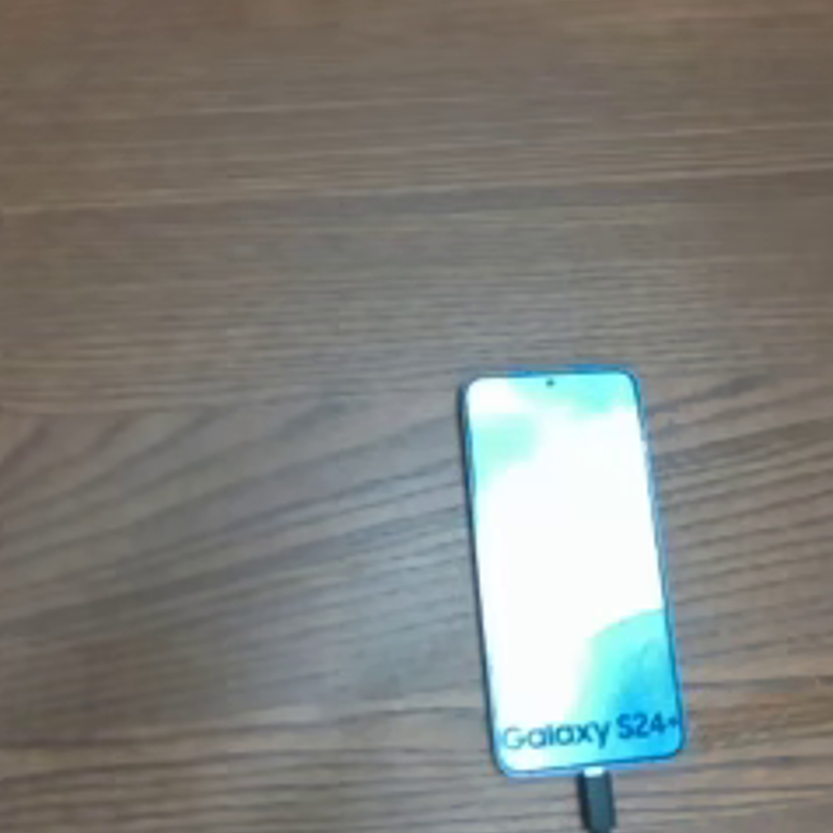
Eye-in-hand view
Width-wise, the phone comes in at 7.4 cm.
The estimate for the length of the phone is 15.5 cm.
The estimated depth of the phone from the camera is 45.3 cm.
